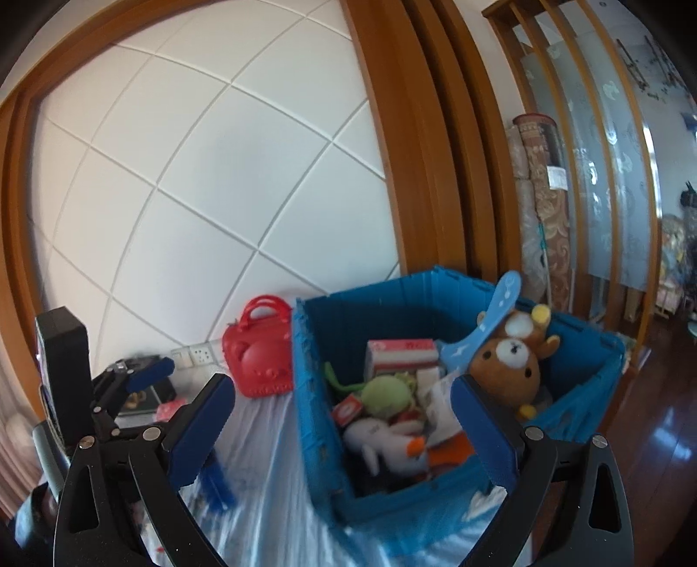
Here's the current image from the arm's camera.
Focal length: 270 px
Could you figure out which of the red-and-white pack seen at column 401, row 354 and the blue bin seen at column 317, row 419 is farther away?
The red-and-white pack.
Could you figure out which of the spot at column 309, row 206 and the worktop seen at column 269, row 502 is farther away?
The spot at column 309, row 206.
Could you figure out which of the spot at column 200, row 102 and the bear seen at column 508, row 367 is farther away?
The spot at column 200, row 102.
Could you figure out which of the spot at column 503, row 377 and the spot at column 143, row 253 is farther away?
The spot at column 143, row 253.
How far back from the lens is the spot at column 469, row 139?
686 mm.
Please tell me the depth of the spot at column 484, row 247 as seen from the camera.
795 mm.
